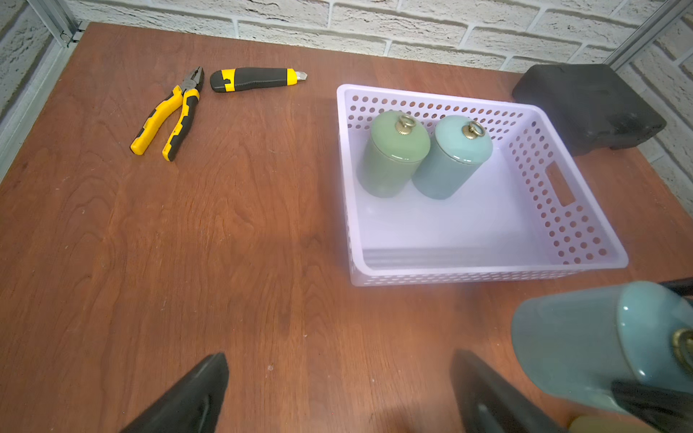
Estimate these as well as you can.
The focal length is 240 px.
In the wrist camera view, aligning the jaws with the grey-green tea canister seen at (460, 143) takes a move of 6.1 in to the right and 1.2 in up.
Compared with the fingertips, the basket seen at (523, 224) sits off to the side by 11.5 in to the right.
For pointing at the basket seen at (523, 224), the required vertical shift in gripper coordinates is down.
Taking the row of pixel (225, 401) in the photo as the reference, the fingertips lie above it.
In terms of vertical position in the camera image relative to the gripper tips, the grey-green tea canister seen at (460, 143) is further up.
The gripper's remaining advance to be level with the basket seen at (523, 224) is 11.1 in.
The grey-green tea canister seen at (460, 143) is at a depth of 12.3 in.
